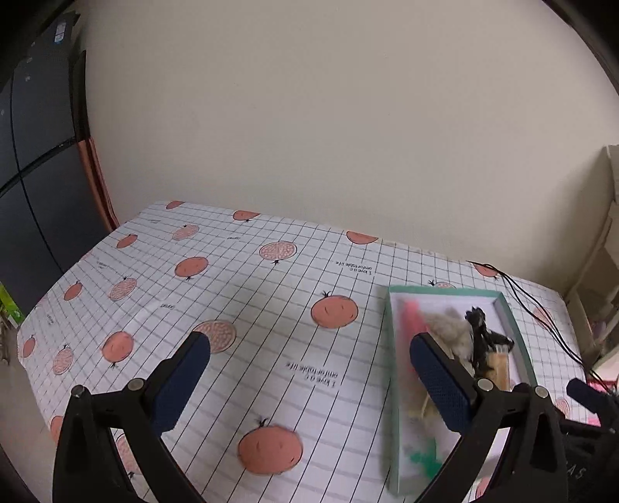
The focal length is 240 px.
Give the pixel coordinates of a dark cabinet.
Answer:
[35, 154]

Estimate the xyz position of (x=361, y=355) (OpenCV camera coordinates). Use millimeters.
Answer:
(70, 118, 294)

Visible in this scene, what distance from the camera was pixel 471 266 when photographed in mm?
418

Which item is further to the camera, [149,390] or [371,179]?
[371,179]

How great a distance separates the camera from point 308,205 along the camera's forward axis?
1.922 feet

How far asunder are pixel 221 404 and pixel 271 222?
413 mm

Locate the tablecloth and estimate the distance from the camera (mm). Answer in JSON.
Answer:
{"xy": [231, 309], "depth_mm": 356}

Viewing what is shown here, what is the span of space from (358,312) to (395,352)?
0.318ft

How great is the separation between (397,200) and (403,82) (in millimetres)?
259

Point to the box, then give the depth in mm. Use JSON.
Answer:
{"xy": [444, 290], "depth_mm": 342}

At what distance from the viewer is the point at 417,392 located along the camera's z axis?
0.796ft

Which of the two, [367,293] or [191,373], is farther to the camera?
[367,293]

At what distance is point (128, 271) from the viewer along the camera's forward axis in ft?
1.392

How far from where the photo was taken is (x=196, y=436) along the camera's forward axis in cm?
20.2

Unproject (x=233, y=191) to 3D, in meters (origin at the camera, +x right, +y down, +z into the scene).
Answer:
(-0.222, -0.224, 0.661)

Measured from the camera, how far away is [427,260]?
0.436 meters

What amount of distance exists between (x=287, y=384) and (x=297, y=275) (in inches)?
7.78

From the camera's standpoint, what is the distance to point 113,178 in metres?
0.972

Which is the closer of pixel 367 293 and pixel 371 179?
pixel 367 293

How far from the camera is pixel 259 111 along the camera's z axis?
0.481 m
